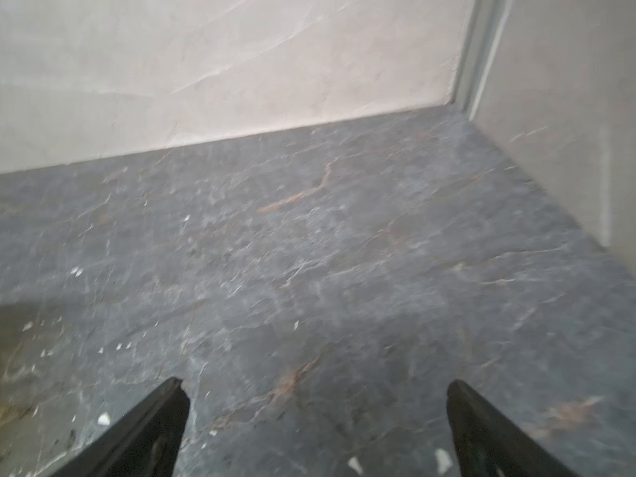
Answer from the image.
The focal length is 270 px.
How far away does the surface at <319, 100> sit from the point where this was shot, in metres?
around 0.412 m
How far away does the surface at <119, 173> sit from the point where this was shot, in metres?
around 0.364 m
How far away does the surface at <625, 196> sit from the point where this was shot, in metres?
around 0.249 m
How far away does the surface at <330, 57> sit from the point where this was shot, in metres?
around 0.378 m
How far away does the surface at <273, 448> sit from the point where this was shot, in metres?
around 0.156 m
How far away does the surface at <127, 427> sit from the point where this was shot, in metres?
around 0.068 m
